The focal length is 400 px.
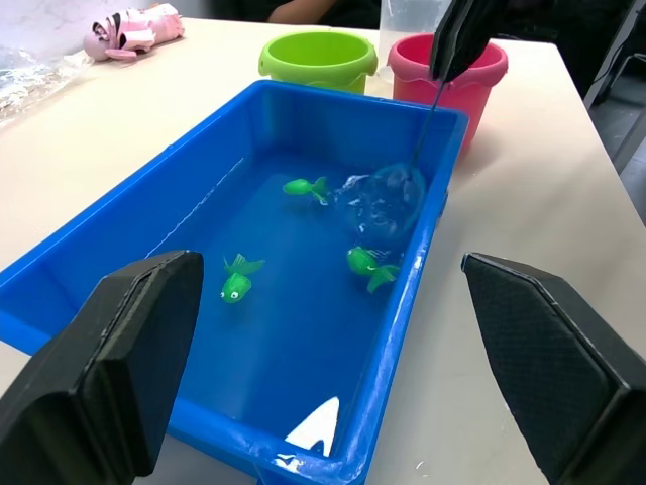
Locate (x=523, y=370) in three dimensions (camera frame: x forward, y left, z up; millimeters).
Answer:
(75, -39, -24)

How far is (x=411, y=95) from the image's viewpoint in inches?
14.82

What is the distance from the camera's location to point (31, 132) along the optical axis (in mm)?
488

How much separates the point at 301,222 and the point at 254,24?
643mm

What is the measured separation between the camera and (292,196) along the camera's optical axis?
0.35m

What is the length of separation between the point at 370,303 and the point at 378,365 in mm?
97

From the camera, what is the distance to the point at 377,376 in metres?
0.16

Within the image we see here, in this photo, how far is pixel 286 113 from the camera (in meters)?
0.37

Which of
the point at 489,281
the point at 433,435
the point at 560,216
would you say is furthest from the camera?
the point at 560,216

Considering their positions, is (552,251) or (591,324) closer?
(591,324)

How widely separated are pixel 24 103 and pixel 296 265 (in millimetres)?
508

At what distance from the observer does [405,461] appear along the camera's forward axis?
0.657 ft

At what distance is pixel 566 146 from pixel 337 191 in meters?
0.28

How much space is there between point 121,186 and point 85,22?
659 millimetres

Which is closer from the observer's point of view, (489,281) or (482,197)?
(489,281)

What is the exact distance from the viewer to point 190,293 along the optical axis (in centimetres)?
9.0

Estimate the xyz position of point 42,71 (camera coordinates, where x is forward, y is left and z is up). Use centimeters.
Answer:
(57.5, 40.5, 25.4)

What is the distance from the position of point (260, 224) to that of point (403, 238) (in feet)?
0.38

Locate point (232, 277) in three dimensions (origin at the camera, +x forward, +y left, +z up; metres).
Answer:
(0.268, 0.059, -0.022)

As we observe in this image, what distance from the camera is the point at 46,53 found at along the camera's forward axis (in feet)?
2.16

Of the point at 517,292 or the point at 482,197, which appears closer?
the point at 517,292

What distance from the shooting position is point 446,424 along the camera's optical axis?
8.35 inches

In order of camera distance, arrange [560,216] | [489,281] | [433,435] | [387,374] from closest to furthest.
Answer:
[489,281], [387,374], [433,435], [560,216]
